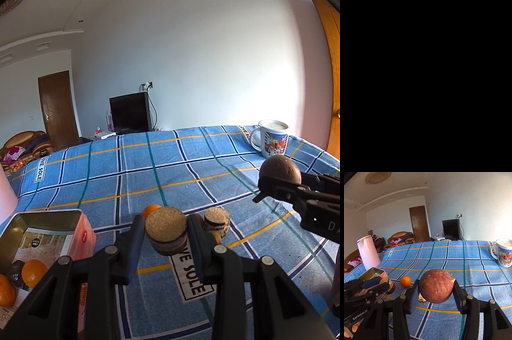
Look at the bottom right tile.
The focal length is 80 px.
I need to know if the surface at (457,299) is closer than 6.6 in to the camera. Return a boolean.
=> true
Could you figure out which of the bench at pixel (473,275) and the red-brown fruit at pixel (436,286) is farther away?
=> The bench is further.
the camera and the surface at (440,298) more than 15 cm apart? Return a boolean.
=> false
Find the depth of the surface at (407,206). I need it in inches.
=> 145.7 in, roughly.
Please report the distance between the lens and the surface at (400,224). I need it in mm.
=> 3940 mm from the camera.
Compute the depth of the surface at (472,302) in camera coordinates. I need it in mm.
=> The surface at (472,302) sits about 57 mm away.
